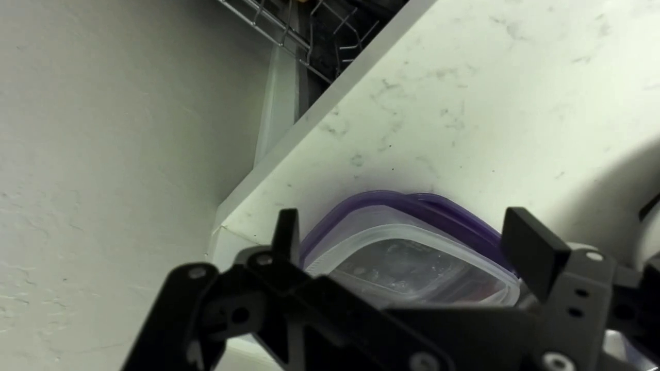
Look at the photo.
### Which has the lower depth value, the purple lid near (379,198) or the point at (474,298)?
The purple lid near (379,198).

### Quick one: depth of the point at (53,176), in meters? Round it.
Roughly 0.31 meters.

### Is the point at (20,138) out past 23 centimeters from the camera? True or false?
True.

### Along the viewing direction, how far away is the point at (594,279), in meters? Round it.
Roughly 0.10 meters.

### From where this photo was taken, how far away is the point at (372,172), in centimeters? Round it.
Roughly 34 centimeters.

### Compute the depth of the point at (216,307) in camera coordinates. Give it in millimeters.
Roughly 107 millimeters.

